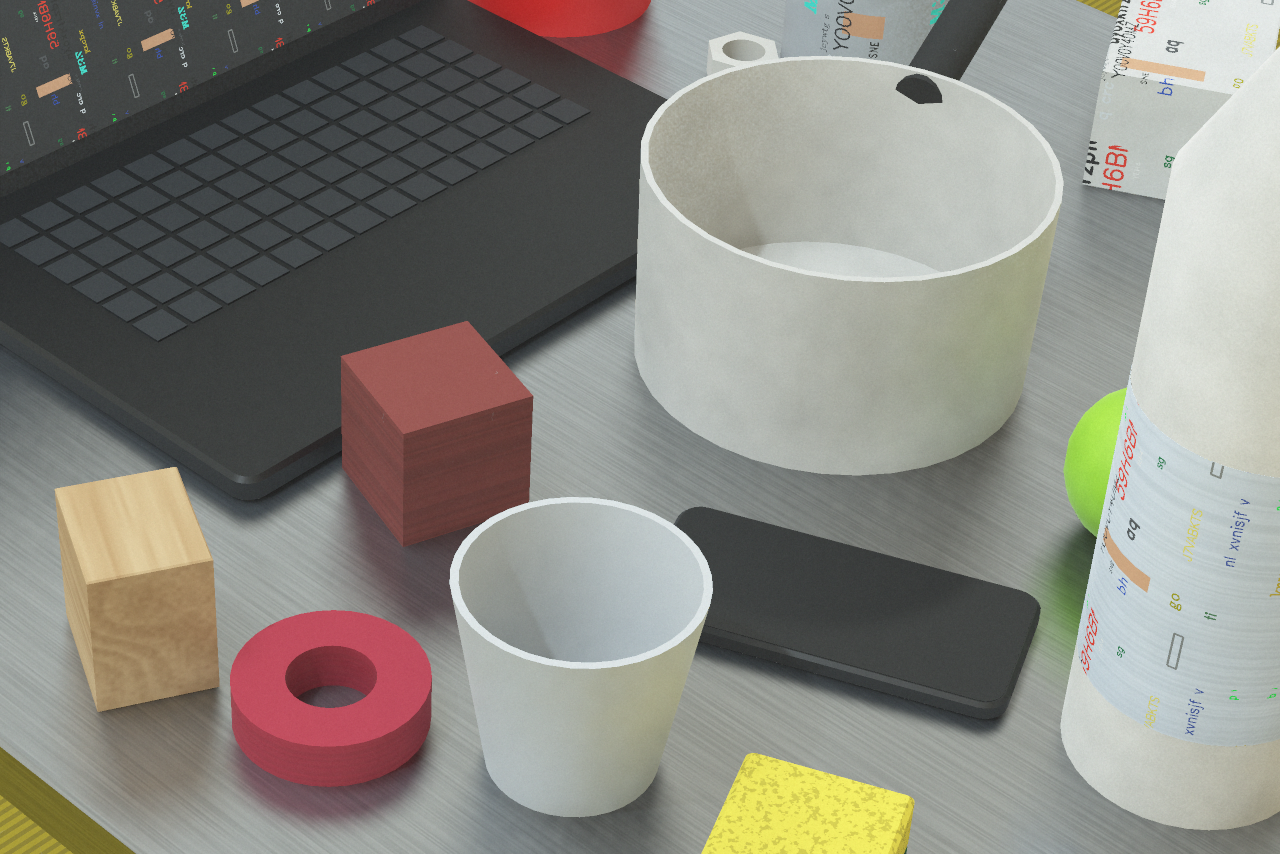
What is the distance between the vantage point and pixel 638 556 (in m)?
0.955

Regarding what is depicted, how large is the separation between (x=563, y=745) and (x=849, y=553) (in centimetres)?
18.1

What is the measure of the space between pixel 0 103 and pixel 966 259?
16.69 inches

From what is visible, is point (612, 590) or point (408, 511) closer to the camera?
point (612, 590)

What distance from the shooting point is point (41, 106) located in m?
1.214

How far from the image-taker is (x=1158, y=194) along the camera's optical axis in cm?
127.8

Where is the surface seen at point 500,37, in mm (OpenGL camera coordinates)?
(-68, 189, -1342)

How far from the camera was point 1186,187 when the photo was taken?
84.1 centimetres

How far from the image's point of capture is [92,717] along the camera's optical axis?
0.969m

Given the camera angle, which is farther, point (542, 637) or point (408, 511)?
point (408, 511)

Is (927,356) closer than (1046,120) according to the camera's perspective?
Yes

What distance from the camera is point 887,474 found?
3.623ft

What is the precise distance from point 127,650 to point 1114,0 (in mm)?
2386

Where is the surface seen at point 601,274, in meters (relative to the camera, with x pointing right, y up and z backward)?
(-0.016, 0.065, -1.185)

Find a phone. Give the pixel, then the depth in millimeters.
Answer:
(862,614), 1023 millimeters

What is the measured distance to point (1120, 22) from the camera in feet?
4.214

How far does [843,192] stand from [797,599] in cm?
25.1

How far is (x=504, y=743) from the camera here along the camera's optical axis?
36.53 inches
